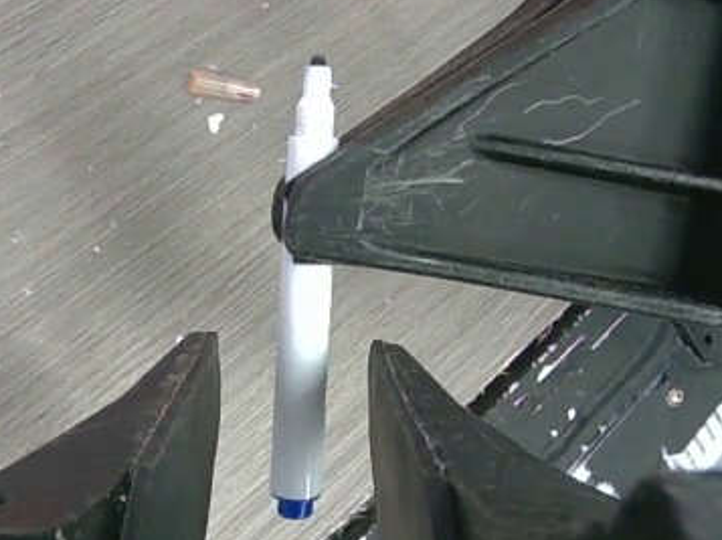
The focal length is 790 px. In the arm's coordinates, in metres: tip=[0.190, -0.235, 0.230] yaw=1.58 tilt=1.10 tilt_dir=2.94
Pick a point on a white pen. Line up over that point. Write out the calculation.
White pen: at (304, 284)
Spot straight below the gripper: (290, 351)
Gap right in the image ≈ -0.002 m
Gap up in the image ≈ 0.011 m
Image right, in the arm's axes = (cos(yaw), sin(yaw)) = (cos(1.58), sin(1.58)) = (-0.009, 1.000)
Image up, in the arm's axes = (-sin(yaw), cos(yaw)) = (-1.000, -0.009)
Move = gap right × image right + gap up × image up = -0.002 × (-0.009, 1.000) + 0.011 × (-1.000, -0.009) = (-0.011, -0.002) m
Target = tip + move = (0.190, -0.235) + (-0.011, -0.002) = (0.179, -0.237) m
Length of the move = √((-0.011)² + (-0.002)²) = 0.011 m
Lined up to begin with (within 0.02 m)? 0.011 < 0.02, so yes
